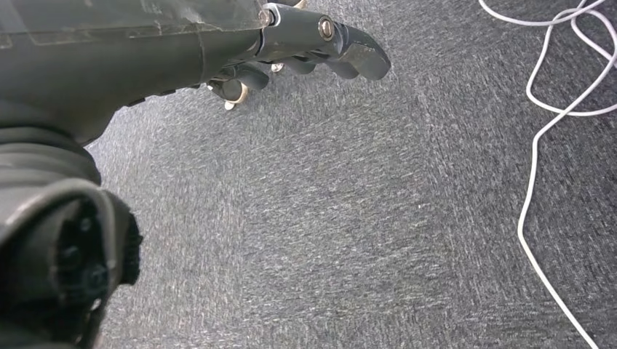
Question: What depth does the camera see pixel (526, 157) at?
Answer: Its depth is about 21.4 inches.

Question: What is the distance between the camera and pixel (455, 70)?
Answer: That's 26.5 inches.

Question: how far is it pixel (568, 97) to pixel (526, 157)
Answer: It's about 5.2 inches.

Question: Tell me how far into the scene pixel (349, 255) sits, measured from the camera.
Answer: I'd estimate 25.5 inches.

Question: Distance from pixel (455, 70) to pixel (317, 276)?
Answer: Looks like 20.9 inches.

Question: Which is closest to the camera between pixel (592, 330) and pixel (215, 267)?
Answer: Looks like pixel (592, 330).

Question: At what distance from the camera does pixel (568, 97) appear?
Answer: Looks like 21.6 inches.

